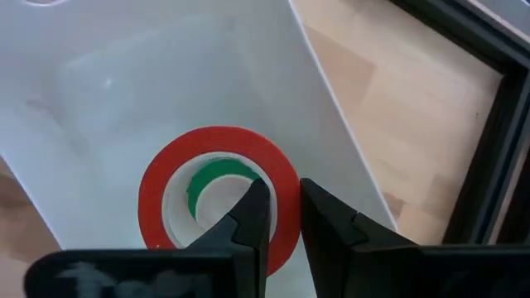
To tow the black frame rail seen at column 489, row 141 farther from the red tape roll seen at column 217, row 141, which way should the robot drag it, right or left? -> right
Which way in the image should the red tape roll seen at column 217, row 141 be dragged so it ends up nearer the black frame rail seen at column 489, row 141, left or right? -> right
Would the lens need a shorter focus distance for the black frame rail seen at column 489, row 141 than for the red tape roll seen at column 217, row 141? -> no
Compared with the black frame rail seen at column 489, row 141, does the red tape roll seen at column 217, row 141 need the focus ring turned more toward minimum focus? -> yes
